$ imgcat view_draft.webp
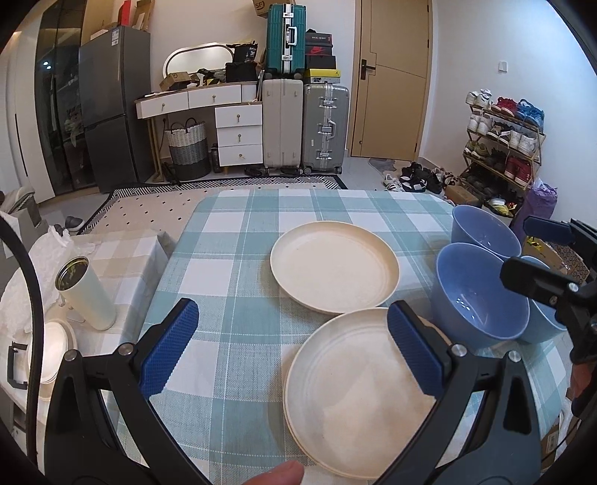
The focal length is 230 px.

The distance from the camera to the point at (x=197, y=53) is 155.1 cm.
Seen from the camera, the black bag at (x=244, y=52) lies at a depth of 137.5 cm.
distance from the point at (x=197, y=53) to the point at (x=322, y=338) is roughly 245.3 cm
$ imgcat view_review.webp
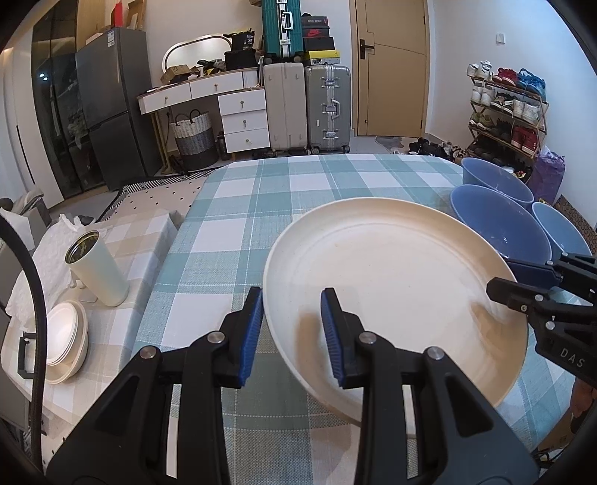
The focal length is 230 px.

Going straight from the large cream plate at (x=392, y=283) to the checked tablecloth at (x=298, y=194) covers 33.1 cm.
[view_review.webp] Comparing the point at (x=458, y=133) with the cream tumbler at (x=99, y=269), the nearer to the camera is the cream tumbler at (x=99, y=269).
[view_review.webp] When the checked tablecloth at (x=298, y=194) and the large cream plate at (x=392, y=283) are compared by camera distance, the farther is the checked tablecloth.
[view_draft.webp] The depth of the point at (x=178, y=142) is 169.8 cm.
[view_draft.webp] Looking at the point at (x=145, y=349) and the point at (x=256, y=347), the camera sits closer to the point at (x=145, y=349).
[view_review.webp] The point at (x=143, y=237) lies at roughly 54.4 cm from the camera.
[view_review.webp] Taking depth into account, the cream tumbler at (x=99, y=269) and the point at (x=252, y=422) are 37.1 cm apart.
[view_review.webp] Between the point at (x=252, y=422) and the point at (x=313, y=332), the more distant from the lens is the point at (x=252, y=422).
